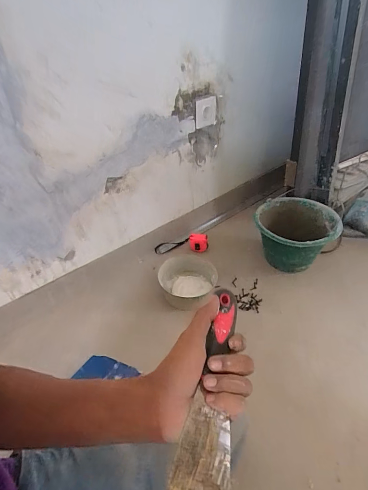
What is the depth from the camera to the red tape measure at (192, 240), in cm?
116.3
